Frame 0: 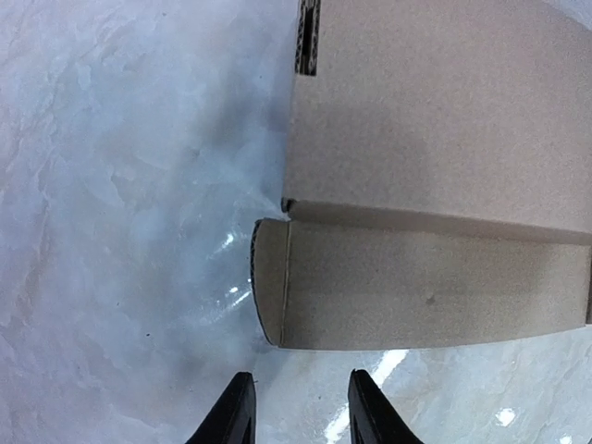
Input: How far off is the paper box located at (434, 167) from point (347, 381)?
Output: 9.7 cm
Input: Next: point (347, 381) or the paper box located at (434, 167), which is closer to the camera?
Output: the paper box located at (434, 167)
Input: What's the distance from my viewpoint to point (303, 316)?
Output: 12.3 cm
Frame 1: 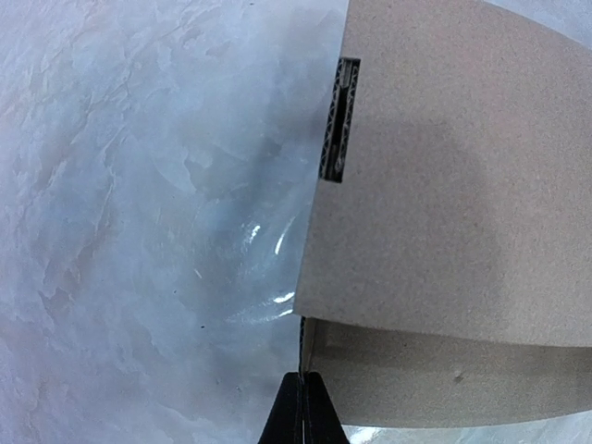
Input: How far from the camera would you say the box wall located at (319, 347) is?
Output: 10.9 cm
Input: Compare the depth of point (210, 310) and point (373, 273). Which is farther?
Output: point (210, 310)
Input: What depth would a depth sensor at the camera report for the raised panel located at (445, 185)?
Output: 6.8 cm
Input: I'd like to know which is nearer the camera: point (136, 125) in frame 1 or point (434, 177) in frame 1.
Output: point (434, 177) in frame 1
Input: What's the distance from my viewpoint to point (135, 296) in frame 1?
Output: 12.8 cm
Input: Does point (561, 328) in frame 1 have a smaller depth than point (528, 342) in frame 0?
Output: yes
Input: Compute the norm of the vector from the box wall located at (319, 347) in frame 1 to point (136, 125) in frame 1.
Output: 12.0 cm
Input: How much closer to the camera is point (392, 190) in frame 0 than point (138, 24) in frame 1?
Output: 5.7 cm
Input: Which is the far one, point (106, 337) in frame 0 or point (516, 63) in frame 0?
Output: point (106, 337) in frame 0
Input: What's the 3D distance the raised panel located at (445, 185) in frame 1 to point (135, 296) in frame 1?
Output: 12.6 cm
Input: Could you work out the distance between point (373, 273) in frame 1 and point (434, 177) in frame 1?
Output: 2.6 cm
